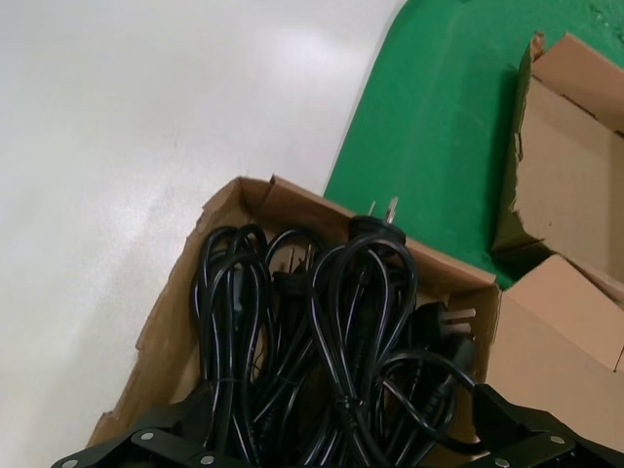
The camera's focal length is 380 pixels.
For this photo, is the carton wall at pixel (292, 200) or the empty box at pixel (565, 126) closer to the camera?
the carton wall
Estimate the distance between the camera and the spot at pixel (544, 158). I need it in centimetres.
41.0 cm
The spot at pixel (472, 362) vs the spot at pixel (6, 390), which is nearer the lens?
the spot at pixel (6, 390)
